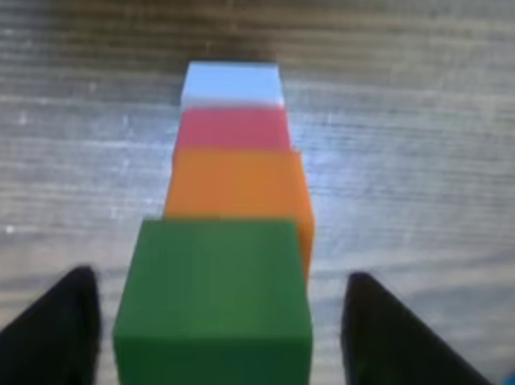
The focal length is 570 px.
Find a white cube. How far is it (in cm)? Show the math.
Position in the image: (233, 82)
Edges: (185, 86), (280, 80)
Span in the image = sqrt((280 - 185)^2 + (86 - 80)^2) = 95 px
Actual span ≈ 2.6 cm
Depth = focal length * actual span / span in the image = 570 * 2.6 / 95 = 15.6 cm
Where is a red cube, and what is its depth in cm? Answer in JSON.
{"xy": [234, 127], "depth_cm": 13.1}
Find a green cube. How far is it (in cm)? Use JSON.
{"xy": [212, 316], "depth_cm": 7.8}
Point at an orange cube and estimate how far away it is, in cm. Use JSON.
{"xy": [247, 184], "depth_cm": 11.0}
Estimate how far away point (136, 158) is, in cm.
17.9
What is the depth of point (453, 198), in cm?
18.2
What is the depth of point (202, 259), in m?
0.089
